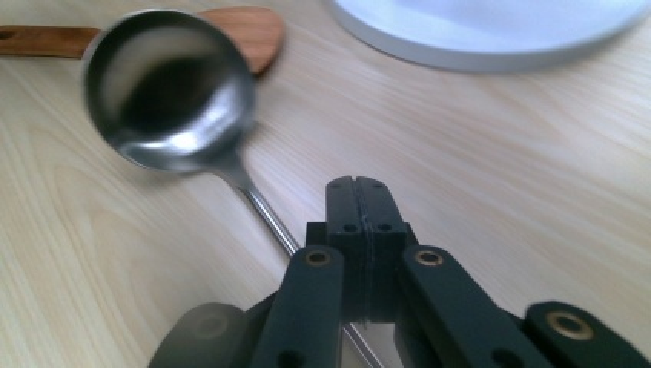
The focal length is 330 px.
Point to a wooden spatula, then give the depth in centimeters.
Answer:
[246,29], 20.5 centimeters

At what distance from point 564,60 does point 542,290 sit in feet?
0.411

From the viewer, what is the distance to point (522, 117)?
161 millimetres

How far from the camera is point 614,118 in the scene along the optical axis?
156mm

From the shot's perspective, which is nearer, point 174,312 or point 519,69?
point 174,312

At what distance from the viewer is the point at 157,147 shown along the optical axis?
0.512ft

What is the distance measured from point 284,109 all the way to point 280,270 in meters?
0.087

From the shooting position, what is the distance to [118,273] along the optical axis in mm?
139

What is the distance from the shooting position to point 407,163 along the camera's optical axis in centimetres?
15.4

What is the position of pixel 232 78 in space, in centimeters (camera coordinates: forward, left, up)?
(16.3, 4.5, 5.1)

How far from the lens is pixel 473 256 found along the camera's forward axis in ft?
0.423

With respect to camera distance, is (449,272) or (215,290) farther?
(215,290)

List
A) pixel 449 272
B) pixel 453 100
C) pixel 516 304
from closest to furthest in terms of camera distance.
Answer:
pixel 449 272, pixel 516 304, pixel 453 100

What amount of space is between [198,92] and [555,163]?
167 mm

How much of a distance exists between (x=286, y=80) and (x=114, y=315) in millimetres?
140

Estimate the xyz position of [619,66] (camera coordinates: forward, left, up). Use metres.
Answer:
(0.172, -0.153, 0.060)

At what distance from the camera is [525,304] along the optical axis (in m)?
0.119

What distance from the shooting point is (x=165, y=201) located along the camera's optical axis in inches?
6.11
